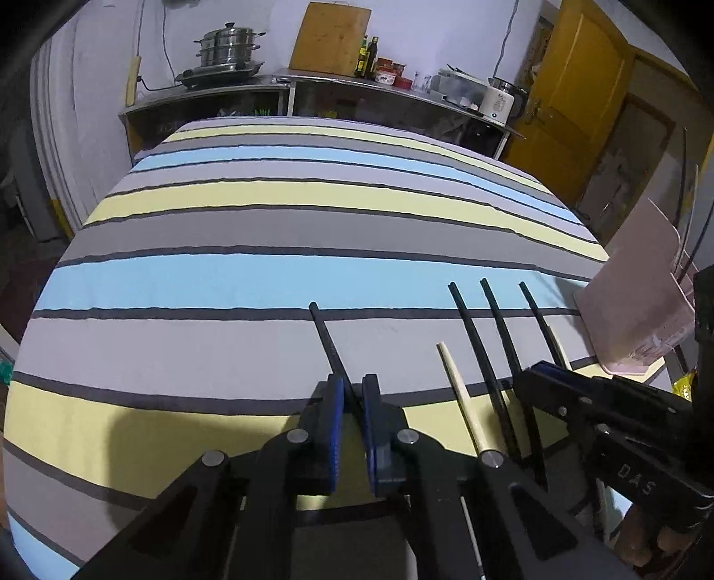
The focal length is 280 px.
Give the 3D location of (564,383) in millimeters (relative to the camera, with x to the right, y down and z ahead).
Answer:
(111, 38, 109)

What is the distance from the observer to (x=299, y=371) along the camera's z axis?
5.12 inches

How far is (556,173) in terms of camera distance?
1247mm

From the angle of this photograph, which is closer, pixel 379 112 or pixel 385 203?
pixel 385 203

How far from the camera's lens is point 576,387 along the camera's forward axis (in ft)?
0.341

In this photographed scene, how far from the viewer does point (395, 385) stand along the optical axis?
0.135 meters

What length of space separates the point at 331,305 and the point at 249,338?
5.0cm

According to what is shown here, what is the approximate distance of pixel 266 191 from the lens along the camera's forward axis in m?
0.219

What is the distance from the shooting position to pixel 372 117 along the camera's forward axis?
1188 millimetres

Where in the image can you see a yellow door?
(580, 98)

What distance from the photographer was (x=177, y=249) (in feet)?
0.528

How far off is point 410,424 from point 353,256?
115mm

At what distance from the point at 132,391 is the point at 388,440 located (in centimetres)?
12.6

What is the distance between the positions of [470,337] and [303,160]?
0.248 m

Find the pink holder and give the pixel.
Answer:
(638, 312)

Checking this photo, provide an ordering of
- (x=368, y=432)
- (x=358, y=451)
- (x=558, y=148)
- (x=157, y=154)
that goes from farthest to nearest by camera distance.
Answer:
(x=558, y=148) → (x=157, y=154) → (x=358, y=451) → (x=368, y=432)

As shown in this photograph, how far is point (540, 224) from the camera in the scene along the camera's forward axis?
309 mm

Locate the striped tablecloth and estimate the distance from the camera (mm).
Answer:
[268, 232], 185 mm

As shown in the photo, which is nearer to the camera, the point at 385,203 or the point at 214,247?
the point at 214,247

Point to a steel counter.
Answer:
[334, 75]

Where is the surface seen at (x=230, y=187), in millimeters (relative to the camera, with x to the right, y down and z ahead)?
(-114, -114, 215)

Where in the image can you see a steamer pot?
(228, 49)
